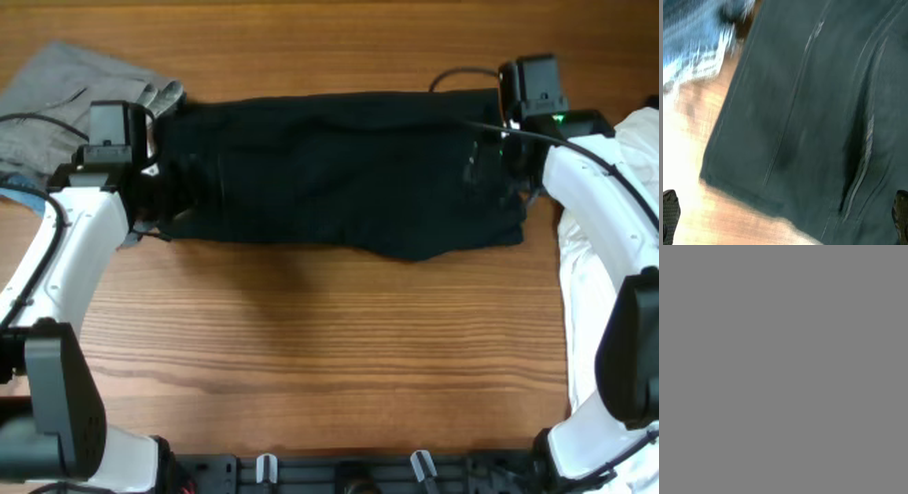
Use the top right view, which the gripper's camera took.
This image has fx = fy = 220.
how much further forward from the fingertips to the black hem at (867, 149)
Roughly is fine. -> Along the tool axis, the black hem at (867, 149) sits beyond the tool tip by 9 cm.
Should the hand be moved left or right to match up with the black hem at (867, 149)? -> The side of the gripper that the black hem at (867, 149) is on is the right.
